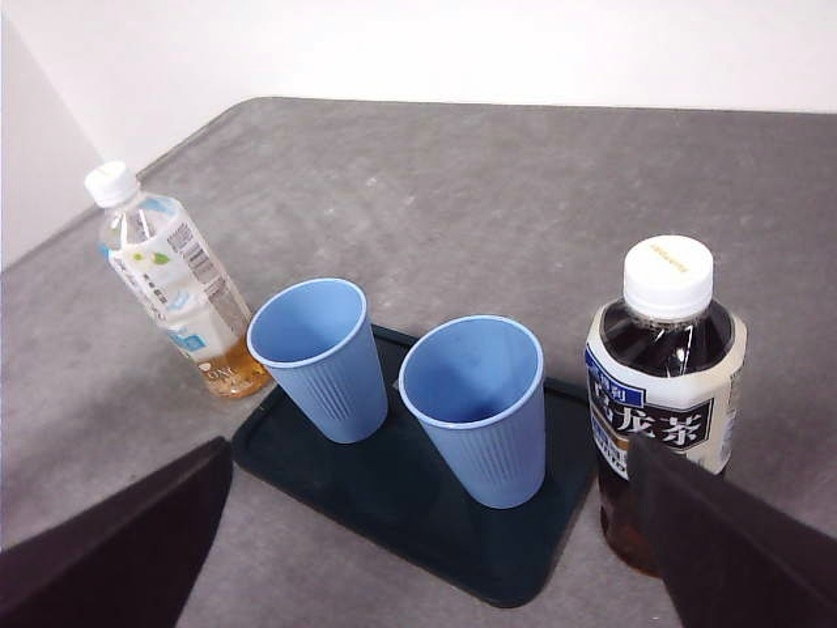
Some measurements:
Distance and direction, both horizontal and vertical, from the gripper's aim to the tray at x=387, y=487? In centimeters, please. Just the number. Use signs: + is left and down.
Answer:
[2.9, 18.9]
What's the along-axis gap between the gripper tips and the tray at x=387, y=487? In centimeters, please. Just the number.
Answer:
23.3
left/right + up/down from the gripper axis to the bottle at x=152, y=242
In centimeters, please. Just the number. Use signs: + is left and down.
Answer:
[18.9, 3.0]
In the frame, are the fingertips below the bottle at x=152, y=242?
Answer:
yes
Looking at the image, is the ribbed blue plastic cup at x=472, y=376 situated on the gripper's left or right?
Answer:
right
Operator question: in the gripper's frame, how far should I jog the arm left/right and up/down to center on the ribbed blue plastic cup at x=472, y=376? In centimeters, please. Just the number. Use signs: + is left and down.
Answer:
[-2.8, 10.3]
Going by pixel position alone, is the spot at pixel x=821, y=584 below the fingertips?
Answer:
yes
